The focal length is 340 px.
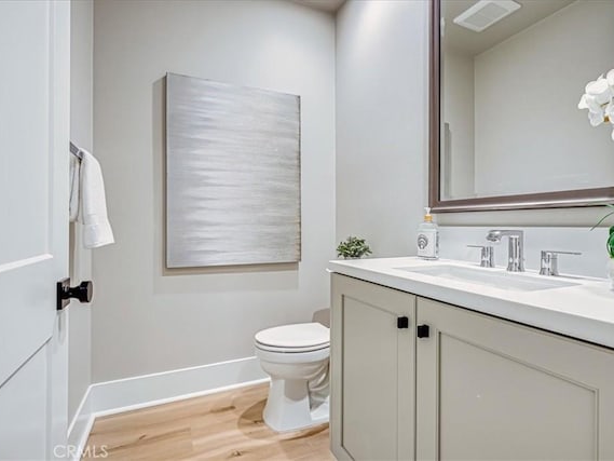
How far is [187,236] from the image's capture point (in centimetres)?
202

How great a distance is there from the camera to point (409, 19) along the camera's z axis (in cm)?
181

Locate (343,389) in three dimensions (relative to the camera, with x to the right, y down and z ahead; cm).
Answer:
(15, 65, 139)

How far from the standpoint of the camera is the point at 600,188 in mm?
1072

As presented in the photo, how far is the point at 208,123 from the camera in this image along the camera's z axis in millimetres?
2072

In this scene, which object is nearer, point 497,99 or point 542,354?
point 542,354

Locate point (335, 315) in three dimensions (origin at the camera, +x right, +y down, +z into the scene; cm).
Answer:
(12, 37, 145)

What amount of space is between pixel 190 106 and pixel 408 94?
4.14 ft

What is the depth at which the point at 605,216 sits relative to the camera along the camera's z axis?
0.99 meters

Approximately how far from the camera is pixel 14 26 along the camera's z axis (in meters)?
0.50

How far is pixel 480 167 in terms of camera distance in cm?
147

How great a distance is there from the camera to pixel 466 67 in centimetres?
153

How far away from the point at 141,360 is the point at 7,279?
1.72 m

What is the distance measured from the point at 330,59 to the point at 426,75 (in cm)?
105

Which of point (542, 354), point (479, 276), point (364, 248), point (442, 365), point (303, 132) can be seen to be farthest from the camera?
point (303, 132)

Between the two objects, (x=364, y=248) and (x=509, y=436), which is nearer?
(x=509, y=436)

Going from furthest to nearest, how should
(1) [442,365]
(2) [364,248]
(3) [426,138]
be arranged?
(2) [364,248] → (3) [426,138] → (1) [442,365]

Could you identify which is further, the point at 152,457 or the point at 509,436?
the point at 152,457

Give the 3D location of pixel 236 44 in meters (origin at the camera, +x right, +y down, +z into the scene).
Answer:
(-0.46, -1.21, 2.19)

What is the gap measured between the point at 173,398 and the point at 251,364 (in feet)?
1.67

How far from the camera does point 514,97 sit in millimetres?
1348

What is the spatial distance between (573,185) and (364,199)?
3.79 feet

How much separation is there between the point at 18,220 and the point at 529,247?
1462 millimetres
